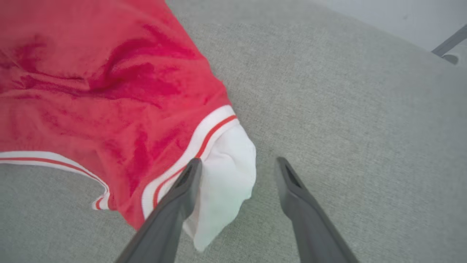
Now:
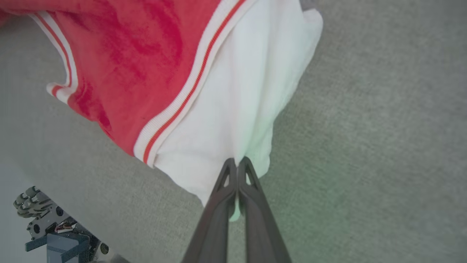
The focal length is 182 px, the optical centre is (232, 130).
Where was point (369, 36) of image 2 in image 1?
[278, 123]
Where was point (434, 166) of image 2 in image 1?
[326, 202]
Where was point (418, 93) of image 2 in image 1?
[309, 156]
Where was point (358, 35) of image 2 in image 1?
[271, 122]
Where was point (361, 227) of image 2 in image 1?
[288, 251]
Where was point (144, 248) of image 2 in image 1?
out of view
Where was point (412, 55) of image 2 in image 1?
[303, 133]
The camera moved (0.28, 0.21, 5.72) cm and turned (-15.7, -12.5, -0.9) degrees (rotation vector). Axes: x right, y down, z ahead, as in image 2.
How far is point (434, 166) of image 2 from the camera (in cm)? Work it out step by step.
Match in image 1: (326, 202)
Lens distortion: too large to triangulate
Depth ≈ 10.6 cm
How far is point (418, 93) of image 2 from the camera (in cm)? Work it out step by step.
Match in image 1: (309, 156)
Lens distortion: too large to triangulate
Depth ≈ 10.6 cm
